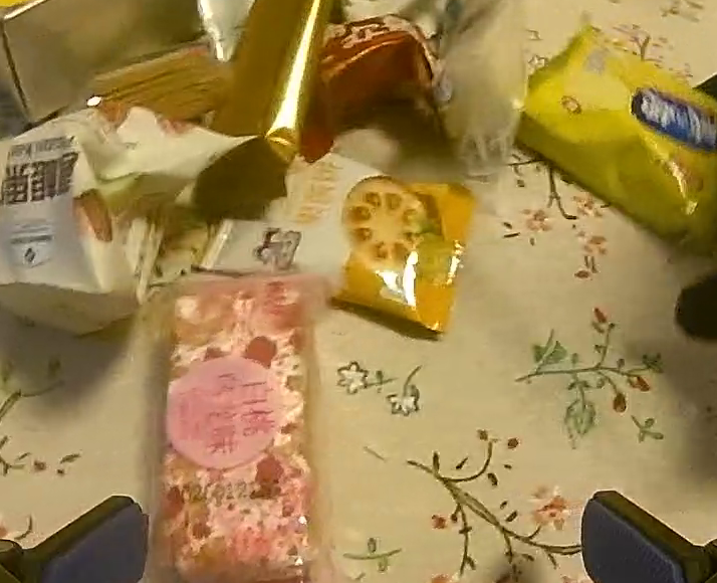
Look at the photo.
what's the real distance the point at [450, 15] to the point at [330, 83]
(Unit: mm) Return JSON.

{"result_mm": 59}

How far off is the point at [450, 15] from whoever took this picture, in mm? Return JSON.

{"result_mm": 248}

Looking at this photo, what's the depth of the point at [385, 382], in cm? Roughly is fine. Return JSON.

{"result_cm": 20}

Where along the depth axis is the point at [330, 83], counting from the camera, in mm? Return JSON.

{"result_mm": 220}

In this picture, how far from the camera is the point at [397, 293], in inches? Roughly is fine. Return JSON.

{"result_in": 8}

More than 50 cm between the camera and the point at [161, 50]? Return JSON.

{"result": false}

